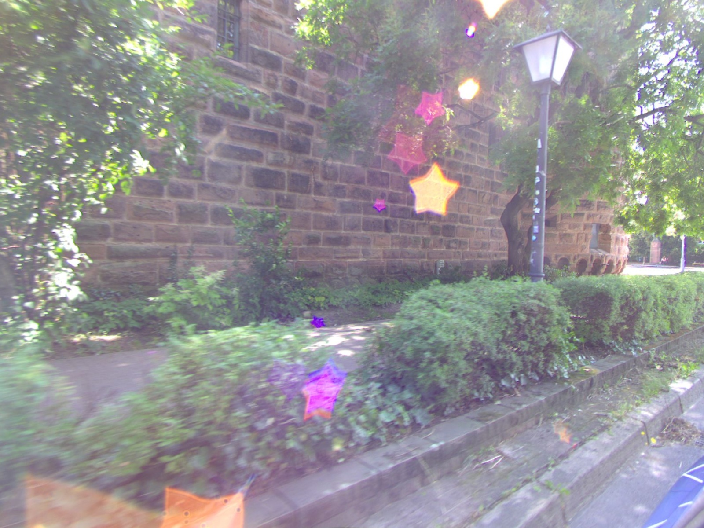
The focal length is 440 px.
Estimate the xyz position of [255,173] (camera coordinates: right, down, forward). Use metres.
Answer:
(-2.06, -1.85, 9.24)

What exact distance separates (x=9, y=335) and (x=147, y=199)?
12.3 ft

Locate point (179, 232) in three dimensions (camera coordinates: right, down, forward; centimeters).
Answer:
(-327, -58, 825)

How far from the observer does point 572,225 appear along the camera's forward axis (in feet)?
55.9

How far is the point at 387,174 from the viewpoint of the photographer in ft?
39.4

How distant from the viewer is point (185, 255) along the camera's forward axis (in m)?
8.38

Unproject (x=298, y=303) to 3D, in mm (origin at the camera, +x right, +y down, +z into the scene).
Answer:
(-967, 690, 7925)

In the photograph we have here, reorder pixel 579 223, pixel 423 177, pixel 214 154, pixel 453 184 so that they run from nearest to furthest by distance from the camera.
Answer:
1. pixel 214 154
2. pixel 423 177
3. pixel 453 184
4. pixel 579 223

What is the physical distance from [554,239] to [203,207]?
542 inches

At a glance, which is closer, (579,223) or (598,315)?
(598,315)

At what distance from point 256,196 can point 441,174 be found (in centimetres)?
657

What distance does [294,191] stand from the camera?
10052mm

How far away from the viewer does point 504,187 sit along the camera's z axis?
6405mm

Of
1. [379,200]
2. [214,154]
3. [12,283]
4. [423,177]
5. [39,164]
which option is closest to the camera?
[39,164]

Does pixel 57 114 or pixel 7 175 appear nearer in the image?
pixel 57 114

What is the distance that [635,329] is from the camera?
5.77 metres

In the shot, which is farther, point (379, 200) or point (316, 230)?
point (379, 200)

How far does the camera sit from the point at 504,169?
22.4 ft

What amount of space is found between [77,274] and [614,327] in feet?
22.9

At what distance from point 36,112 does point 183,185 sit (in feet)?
14.6

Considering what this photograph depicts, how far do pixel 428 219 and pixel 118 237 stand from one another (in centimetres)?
878

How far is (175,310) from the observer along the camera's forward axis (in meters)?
6.21

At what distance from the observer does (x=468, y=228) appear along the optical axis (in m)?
14.9
